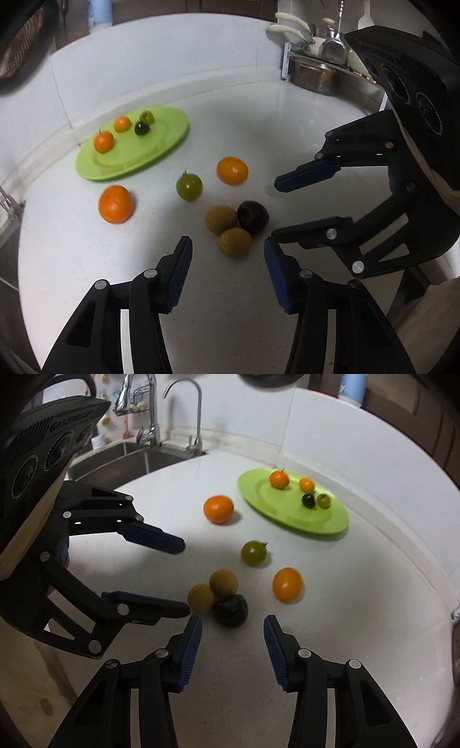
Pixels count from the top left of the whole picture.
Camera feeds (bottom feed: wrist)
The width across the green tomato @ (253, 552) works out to 2.8 cm.
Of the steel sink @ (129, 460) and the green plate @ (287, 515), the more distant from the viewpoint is the steel sink.
